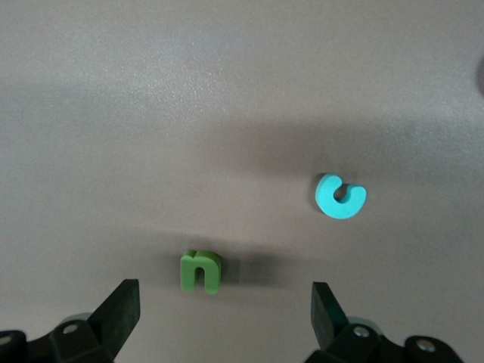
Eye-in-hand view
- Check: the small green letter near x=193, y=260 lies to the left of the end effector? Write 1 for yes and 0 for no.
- 1
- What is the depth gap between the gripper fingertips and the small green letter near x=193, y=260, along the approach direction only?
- Approx. 1.0 cm
